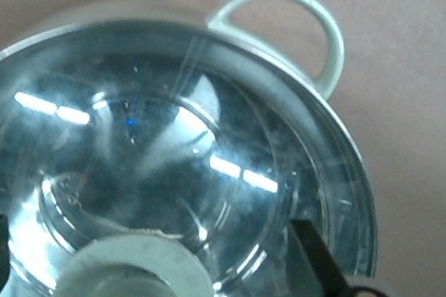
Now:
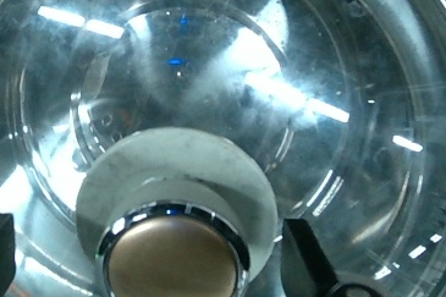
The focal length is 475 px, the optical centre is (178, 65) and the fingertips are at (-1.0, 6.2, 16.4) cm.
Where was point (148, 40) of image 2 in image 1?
[108, 125]
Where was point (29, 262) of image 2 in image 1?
out of view
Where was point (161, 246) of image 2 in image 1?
out of view
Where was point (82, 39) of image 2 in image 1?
[52, 125]
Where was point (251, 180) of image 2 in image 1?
[194, 272]
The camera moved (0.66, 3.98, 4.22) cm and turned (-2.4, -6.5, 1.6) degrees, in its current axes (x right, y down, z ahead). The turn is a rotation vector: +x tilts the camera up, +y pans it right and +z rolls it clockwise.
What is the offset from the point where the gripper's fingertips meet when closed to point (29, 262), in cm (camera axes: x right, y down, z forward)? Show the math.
Same point in image 1: out of view, so can't triangulate
Depth by eye: about 20.9 cm
Right of the camera = (x - centre x) * depth / focal length = (29 - 178) * 20.9 / 475 = -6.6 cm
Down from the camera = (y - centre y) * depth / focal length = (262 - 65) * 20.9 / 475 = 8.7 cm
Offset = (right, down, depth) - fingertips = (-6.6, 8.7, 20.9) - (-1.0, 6.2, 16.4) = (-5.6, 2.5, 4.5) cm
Is that point where the fingertips would close? no
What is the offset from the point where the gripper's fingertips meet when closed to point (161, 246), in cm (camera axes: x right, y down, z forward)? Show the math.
Same point in image 1: out of view, so can't triangulate
Depth by eye: about 12.9 cm
Right of the camera = (x - centre x) * depth / focal length = (161 - 178) * 12.9 / 475 = -0.5 cm
Down from the camera = (y - centre y) * depth / focal length = (246 - 65) * 12.9 / 475 = 4.9 cm
Offset = (right, down, depth) - fingertips = (-0.5, 4.9, 12.9) - (-1.0, 6.2, 16.4) = (0.5, -1.3, -3.5) cm
Is that point where the fingertips would close? maybe
